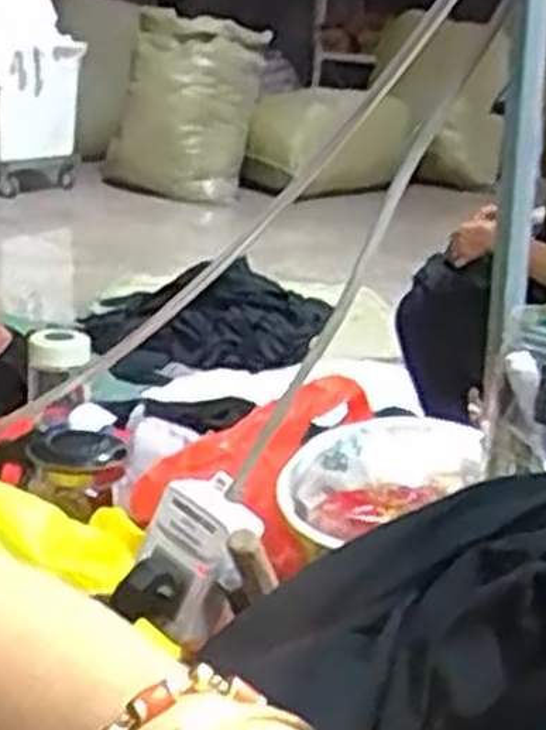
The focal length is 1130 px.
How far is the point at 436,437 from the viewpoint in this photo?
30.94 inches

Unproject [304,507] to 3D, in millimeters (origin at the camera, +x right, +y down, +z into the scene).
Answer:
(20, 95, 750)

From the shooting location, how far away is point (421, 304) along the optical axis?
245.6 centimetres

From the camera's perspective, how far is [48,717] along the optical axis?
0.791 feet

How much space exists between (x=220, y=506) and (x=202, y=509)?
0.011 m

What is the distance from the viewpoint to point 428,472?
29.48 inches

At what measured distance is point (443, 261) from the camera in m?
2.389

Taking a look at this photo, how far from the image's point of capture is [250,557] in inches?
24.44

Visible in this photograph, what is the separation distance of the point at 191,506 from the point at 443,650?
0.256 metres

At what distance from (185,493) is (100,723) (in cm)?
45.4

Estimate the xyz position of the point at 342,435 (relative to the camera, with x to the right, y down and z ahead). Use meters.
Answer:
(0.047, 0.050, 0.794)

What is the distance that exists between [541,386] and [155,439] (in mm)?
528

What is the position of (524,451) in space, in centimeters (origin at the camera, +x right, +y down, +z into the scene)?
(13.0, 4.6, 60.5)

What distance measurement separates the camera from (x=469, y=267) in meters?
2.380

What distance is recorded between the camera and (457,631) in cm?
44.9

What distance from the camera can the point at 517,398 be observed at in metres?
0.616
